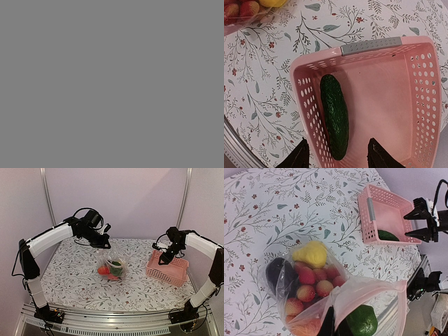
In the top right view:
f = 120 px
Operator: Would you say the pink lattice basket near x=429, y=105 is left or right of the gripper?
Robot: right
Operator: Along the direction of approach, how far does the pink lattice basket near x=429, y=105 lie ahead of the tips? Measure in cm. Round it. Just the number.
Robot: 7
